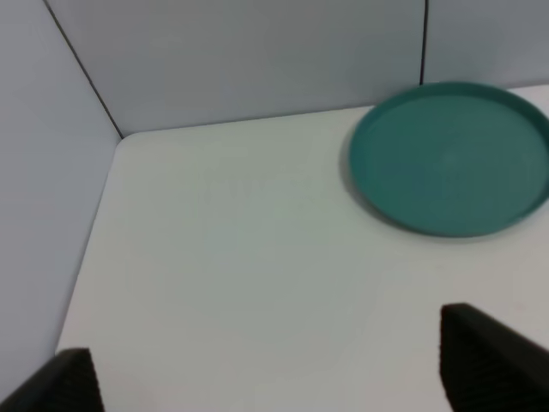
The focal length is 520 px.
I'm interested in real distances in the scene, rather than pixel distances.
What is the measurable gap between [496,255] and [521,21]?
11.00 inches

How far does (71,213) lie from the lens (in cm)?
60.4

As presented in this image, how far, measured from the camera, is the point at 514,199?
1.841ft

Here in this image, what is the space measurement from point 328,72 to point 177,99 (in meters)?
0.200

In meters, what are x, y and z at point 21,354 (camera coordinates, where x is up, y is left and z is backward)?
(-0.144, 0.239, -0.498)

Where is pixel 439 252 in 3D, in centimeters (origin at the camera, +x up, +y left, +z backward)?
(-5.2, -17.0, -53.7)

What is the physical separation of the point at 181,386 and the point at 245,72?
1.248ft

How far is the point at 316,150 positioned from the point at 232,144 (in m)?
0.112

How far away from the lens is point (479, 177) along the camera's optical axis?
1.928 feet

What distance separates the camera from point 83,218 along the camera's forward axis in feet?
2.058

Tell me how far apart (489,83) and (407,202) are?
21.7 centimetres

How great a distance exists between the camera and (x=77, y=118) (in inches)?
25.12

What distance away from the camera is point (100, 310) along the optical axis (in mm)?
550

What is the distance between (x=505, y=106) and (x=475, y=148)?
8.2 cm

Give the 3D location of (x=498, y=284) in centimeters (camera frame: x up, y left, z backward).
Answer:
(-7.9, -21.6, -50.5)

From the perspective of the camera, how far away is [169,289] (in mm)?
555

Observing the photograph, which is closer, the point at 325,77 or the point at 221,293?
the point at 221,293

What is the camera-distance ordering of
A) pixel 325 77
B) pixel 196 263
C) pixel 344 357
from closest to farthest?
pixel 344 357 → pixel 196 263 → pixel 325 77

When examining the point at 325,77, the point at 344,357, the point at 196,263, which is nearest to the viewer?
the point at 344,357

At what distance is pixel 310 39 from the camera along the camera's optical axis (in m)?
0.625

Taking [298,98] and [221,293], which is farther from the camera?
[298,98]

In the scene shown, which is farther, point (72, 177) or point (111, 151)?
point (111, 151)

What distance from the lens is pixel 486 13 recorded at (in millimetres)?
598
